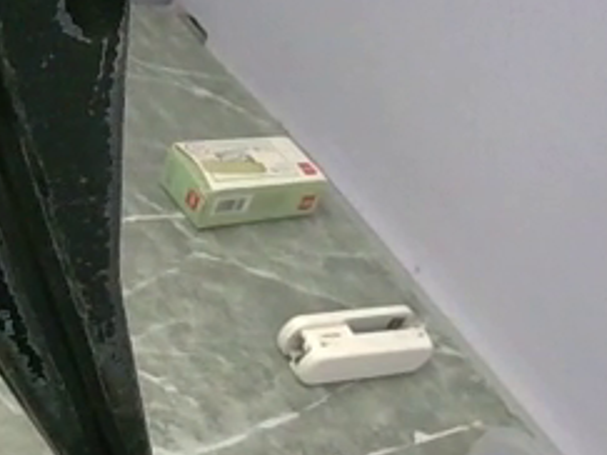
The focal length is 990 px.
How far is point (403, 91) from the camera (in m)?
0.741
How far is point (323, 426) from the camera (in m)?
0.600
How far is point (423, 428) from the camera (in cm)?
62.9
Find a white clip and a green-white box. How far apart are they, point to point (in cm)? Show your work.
White clip: at (353, 346), depth ≈ 61.7 cm
Green-white box: at (246, 178), depth ≈ 69.0 cm
Difference in the image plane ≈ 13.5 cm
Depth difference = 69.0 - 61.7 = 7.3 cm
Total distance = √(difference in the image plane² + depth difference²) = √(13.5² + 7.3²) = 15.3 cm
